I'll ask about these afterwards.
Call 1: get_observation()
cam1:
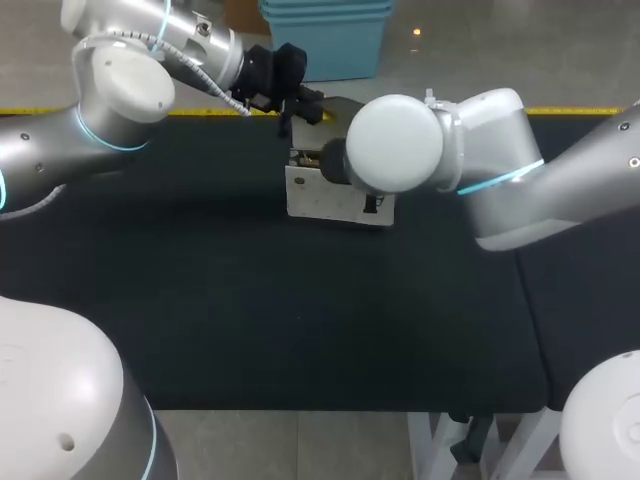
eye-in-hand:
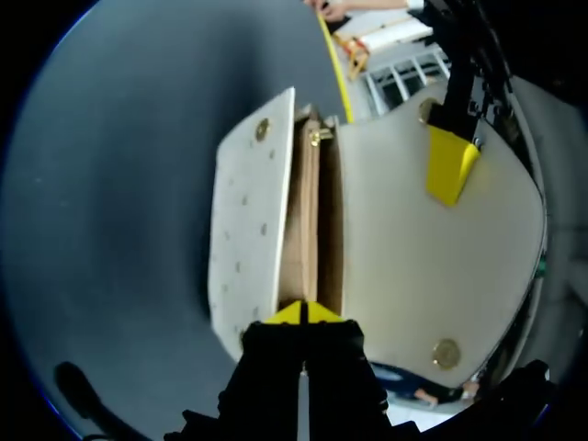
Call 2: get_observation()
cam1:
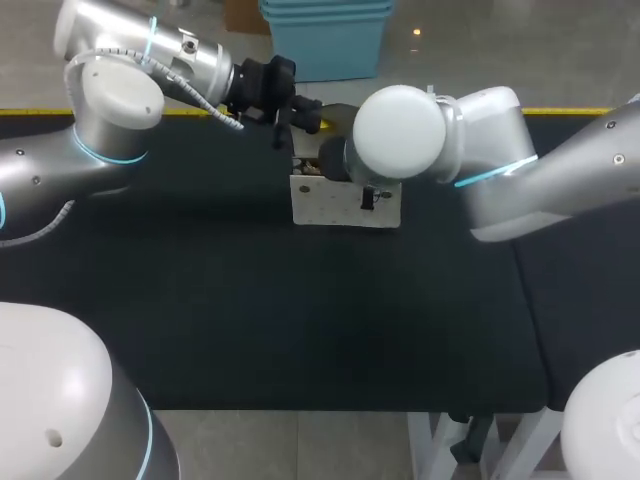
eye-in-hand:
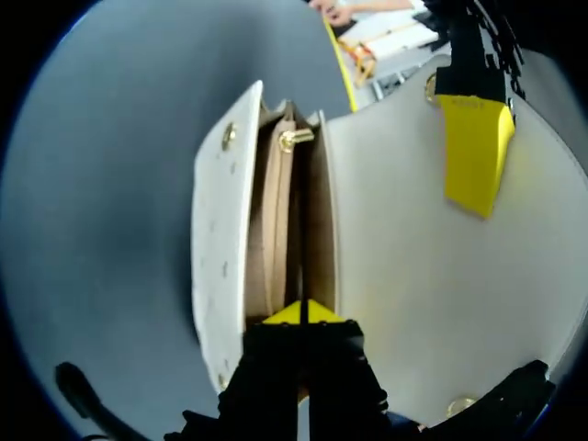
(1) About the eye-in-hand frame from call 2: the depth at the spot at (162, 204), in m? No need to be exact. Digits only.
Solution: 0.15
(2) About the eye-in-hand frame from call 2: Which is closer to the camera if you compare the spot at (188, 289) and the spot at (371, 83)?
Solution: spot at (188, 289)
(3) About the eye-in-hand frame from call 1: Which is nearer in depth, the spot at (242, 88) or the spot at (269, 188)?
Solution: spot at (269, 188)
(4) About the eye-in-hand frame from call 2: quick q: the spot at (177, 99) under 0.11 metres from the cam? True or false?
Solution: False.
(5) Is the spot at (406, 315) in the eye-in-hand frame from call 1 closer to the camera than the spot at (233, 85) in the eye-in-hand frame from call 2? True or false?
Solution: True.
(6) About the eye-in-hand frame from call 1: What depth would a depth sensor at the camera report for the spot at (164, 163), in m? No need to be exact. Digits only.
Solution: 0.16
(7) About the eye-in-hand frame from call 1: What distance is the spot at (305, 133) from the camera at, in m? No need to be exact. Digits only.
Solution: 0.13
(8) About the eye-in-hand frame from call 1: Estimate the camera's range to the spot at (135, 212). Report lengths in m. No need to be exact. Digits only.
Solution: 0.13
